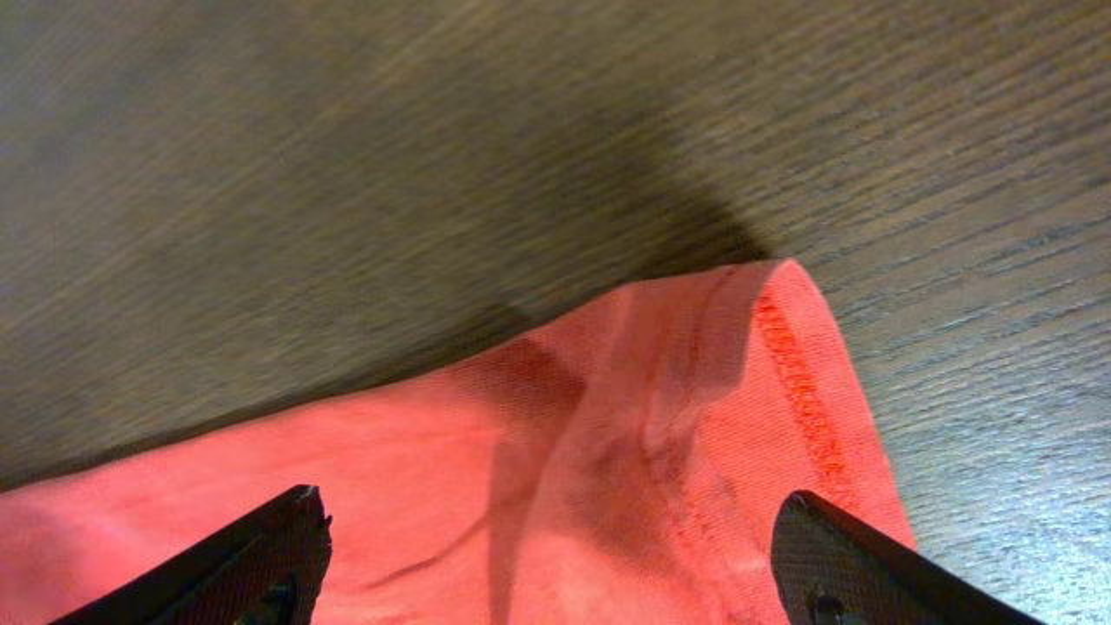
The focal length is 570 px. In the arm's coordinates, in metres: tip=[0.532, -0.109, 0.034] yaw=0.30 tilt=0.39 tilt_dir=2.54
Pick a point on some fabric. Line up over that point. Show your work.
Fabric: at (615, 483)
Where the gripper would land: (572, 475)
Error right in the picture ≈ 0.008 m
Error up in the picture ≈ -0.002 m
Picture right, in the arm's axes = (cos(yaw), sin(yaw)) = (cos(0.30), sin(0.30)) = (0.955, 0.296)
Picture up, in the arm's axes = (-sin(yaw), cos(yaw)) = (-0.296, 0.955)
Move = error right × picture right + error up × picture up = 0.008 × (0.955, 0.296) + (-0.002) × (-0.296, 0.955) = (0.008, 0.000) m
Goal = tip + move = (0.532, -0.109) + (0.008, 0.000) = (0.540, -0.109) m
Length of the move = √(0.008² + 0.000²) = 0.008 m
Lined up already (within 0.02 m)? 0.008 < 0.02, so yes
